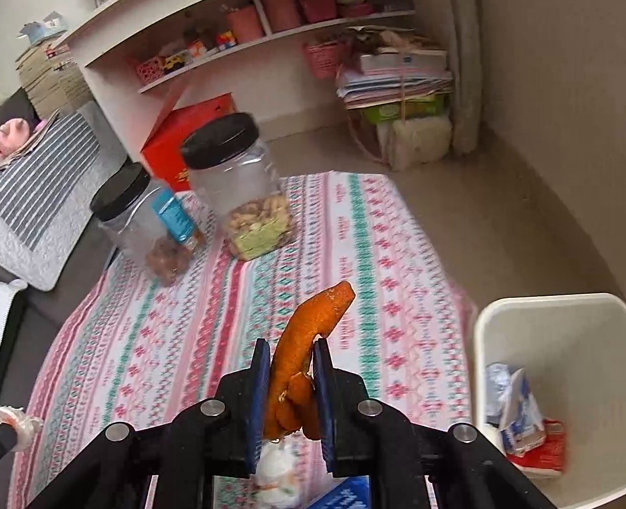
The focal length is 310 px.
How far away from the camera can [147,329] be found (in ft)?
1.205

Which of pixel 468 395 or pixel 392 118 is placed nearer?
pixel 468 395

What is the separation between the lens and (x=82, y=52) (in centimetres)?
52.6

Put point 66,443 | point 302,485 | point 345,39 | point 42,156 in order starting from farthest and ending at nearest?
1. point 345,39
2. point 42,156
3. point 66,443
4. point 302,485

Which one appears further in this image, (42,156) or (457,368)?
(42,156)

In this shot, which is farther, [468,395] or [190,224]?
[190,224]

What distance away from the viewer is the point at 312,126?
1.201 m

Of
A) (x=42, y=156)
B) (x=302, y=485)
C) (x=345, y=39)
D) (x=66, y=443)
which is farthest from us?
(x=345, y=39)

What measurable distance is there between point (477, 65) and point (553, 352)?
0.717m

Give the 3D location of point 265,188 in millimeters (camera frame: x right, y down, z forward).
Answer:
(-54, -76, 348)

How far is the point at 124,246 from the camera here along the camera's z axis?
36.1cm

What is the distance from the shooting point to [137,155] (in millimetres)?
824

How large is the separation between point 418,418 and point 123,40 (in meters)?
0.951

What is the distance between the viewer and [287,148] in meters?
1.148

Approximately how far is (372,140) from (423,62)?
0.307m

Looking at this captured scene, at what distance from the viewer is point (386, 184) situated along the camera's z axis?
0.463 m

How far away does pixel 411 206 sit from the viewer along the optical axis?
2.562 feet

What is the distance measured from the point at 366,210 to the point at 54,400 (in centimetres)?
55.3

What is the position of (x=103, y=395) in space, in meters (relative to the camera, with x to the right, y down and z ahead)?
(-0.272, 0.182, 0.307)

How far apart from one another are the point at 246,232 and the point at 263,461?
26.2 centimetres

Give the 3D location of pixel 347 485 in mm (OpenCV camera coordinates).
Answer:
(27, 161, 174)

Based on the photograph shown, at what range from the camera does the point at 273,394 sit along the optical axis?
0.099 m

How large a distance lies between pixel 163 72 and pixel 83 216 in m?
0.552
